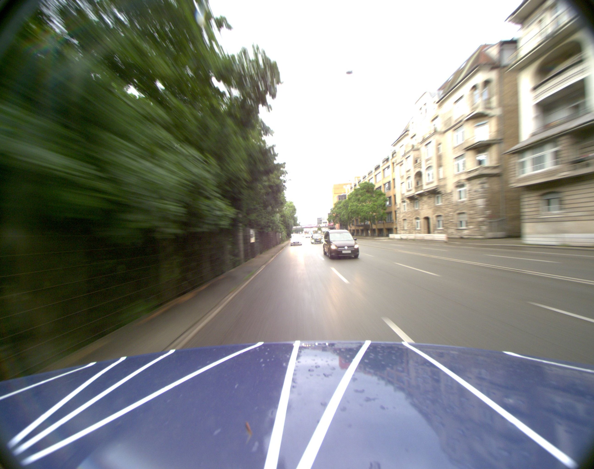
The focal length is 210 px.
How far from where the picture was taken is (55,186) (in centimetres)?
190

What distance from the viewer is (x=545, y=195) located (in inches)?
651

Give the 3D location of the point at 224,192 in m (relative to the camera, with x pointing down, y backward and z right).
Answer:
(-1.24, -5.89, -2.09)

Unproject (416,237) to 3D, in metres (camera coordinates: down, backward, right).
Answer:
(0.14, -29.88, 16.98)

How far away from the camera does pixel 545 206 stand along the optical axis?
55.0 feet

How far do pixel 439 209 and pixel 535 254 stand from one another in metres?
18.6

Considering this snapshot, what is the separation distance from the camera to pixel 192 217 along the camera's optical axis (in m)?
4.80

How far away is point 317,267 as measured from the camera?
10.5 m

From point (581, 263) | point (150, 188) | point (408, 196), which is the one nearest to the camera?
point (150, 188)

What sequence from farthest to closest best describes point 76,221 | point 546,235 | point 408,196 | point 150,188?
point 408,196 → point 546,235 → point 150,188 → point 76,221

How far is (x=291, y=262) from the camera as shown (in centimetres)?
1292

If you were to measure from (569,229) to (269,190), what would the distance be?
76.7ft

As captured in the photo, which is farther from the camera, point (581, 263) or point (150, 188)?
point (581, 263)

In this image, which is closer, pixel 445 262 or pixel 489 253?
pixel 445 262

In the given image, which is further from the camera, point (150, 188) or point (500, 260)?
point (500, 260)

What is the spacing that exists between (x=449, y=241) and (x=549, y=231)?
25.9 feet

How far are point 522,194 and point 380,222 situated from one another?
39.6 m

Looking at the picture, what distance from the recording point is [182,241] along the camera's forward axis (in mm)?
6634

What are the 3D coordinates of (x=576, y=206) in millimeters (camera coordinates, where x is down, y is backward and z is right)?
(-2077, -14504, 19344)

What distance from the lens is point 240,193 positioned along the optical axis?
6.82 m

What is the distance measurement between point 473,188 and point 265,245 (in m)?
23.5

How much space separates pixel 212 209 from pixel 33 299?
4840 mm

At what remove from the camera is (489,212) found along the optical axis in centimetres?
2177
